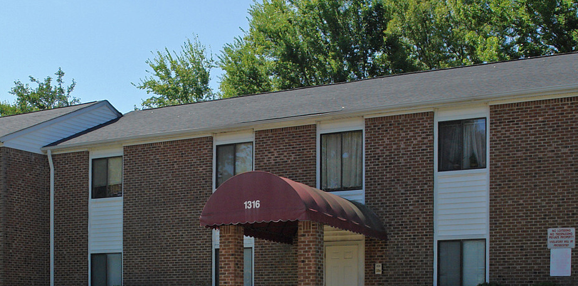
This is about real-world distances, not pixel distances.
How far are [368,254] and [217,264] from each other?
4264mm

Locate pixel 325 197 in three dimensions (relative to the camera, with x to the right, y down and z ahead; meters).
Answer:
(0.73, 1.14, 17.58)

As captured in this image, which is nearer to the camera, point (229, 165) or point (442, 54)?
point (229, 165)

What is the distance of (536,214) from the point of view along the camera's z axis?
18.4 meters

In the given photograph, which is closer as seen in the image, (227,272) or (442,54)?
(227,272)

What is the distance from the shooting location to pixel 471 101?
19.2 m

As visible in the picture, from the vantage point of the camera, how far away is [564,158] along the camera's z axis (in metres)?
18.3

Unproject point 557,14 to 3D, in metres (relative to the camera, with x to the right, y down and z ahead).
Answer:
(10.32, -4.93, 33.75)

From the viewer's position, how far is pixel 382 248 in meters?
19.9

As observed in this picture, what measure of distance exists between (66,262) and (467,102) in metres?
12.6

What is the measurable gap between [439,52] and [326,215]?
24.7 m

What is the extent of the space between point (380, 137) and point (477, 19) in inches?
749

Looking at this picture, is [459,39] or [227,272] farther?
[459,39]

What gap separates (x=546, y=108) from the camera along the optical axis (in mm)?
18637

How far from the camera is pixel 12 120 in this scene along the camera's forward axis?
29.3 meters

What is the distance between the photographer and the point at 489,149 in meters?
19.1

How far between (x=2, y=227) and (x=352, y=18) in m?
23.6

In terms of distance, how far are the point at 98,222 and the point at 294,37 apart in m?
20.2

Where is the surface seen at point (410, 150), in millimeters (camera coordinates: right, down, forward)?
(2785, 174, 19835)

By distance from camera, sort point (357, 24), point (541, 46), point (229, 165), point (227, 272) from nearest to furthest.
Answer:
point (227, 272) < point (229, 165) < point (541, 46) < point (357, 24)

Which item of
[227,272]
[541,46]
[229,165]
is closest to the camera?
[227,272]

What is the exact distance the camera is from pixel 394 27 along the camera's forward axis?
40461mm

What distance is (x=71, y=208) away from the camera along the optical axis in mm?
24658
